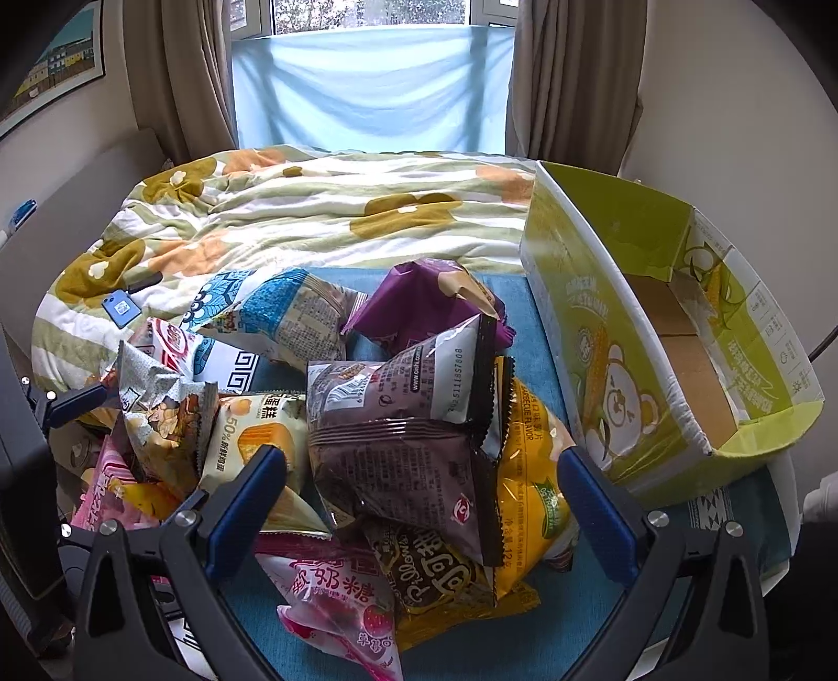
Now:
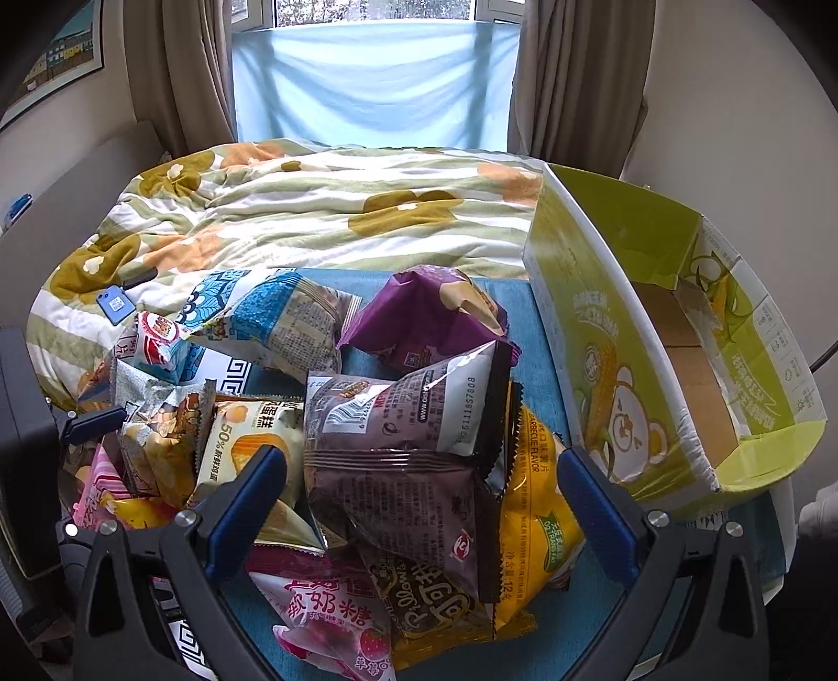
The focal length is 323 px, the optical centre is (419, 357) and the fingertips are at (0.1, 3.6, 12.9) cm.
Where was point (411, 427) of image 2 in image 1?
[405, 397]
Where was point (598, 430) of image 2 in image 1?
[593, 410]
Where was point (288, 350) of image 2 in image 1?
[294, 343]
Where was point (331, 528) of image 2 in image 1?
[337, 505]
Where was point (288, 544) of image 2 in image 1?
[294, 530]
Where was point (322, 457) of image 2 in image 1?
[325, 434]
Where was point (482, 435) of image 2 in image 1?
[474, 403]
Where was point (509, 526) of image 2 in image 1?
[506, 492]
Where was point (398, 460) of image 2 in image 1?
[395, 429]
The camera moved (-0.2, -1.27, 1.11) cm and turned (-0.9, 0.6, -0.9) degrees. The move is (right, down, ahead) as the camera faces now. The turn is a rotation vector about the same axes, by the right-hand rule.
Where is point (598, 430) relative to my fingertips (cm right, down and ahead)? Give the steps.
Match in image 1: (593, 410)
Lens distortion: too large to triangulate
Estimated depth ≈ 17.6 cm
Right of the camera ≈ 11.2 cm
Down from the camera ≈ 4.6 cm
Offset = (right, down, depth) - fingertips = (11.2, 4.6, 17.6) - (0.1, 3.6, 12.9) = (11.1, 1.0, 4.7) cm
Is that point where the fingertips would close? no
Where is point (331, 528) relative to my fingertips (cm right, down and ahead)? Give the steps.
Match in image 1: (337, 505)
Lens distortion: too large to triangulate
Estimated depth ≈ 13.2 cm
Right of the camera ≈ -4.2 cm
Down from the camera ≈ 8.1 cm
Offset = (right, down, depth) - fingertips = (-4.2, 8.1, 13.2) - (0.1, 3.6, 12.9) = (-4.3, 4.5, 0.3) cm
Is that point where the fingertips would close? no
